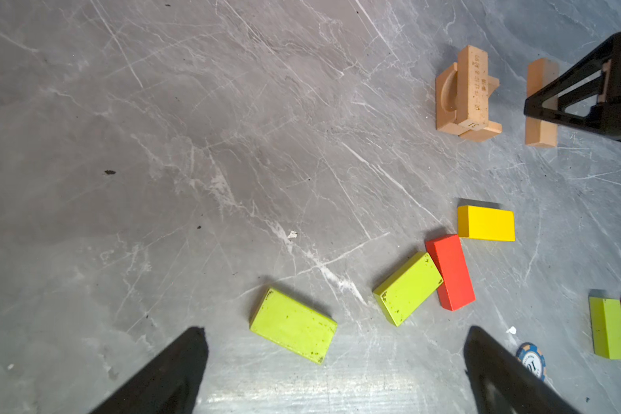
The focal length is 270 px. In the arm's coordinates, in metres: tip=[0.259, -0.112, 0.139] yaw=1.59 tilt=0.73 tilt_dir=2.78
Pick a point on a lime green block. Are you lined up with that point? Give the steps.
Lime green block: at (285, 322)
Spot straight below the gripper: (284, 294)
Gap right in the image ≈ 0.002 m
Gap up in the image ≈ -0.018 m
Image right, in the arm's axes = (cos(yaw), sin(yaw)) = (cos(1.59), sin(1.59)) = (-0.019, 1.000)
Image up, in the arm's axes = (-sin(yaw), cos(yaw)) = (-1.000, -0.019)
Move = gap right × image right + gap up × image up = 0.002 × (-0.019, 1.000) + (-0.018) × (-1.000, -0.019) = (0.018, 0.002) m
Target = tip + move = (0.259, -0.112) + (0.018, 0.002) = (0.277, -0.110) m
Distance to move = √(0.018² + 0.002²) = 0.018 m
Lined up (within 0.02 m)? 0.018 < 0.02, so yes
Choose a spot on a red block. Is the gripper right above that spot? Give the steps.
Red block: at (444, 248)
Spot straight below the gripper: (284, 294)
Gap right in the image ≈ 0.147 m
Gap up in the image ≈ 0.030 m
Image right, in the arm's axes = (cos(yaw), sin(yaw)) = (cos(1.59), sin(1.59)) = (-0.019, 1.000)
Image up, in the arm's axes = (-sin(yaw), cos(yaw)) = (-1.000, -0.019)
Move = gap right × image right + gap up × image up = 0.147 × (-0.019, 1.000) + 0.030 × (-1.000, -0.019) = (-0.033, 0.146) m
Target = tip + move = (0.259, -0.112) + (-0.033, 0.146) = (0.226, 0.034) m
Distance to move = √((-0.033)² + 0.146²) = 0.150 m
Lined up (within 0.02 m)? 0.150 ≥ 0.02, so no
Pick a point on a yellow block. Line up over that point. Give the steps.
Yellow block: at (483, 223)
Spot straight below the gripper: (284, 294)
Gap right in the image ≈ 0.197 m
Gap up in the image ≈ 0.053 m
Image right, in the arm's axes = (cos(yaw), sin(yaw)) = (cos(1.59), sin(1.59)) = (-0.019, 1.000)
Image up, in the arm's axes = (-sin(yaw), cos(yaw)) = (-1.000, -0.019)
Move = gap right × image right + gap up × image up = 0.197 × (-0.019, 1.000) + 0.053 × (-1.000, -0.019) = (-0.057, 0.196) m
Target = tip + move = (0.259, -0.112) + (-0.057, 0.196) = (0.202, 0.084) m
Distance to move = √((-0.057)² + 0.196²) = 0.204 m
Lined up before moving (within 0.02 m)? 0.204 ≥ 0.02, so no
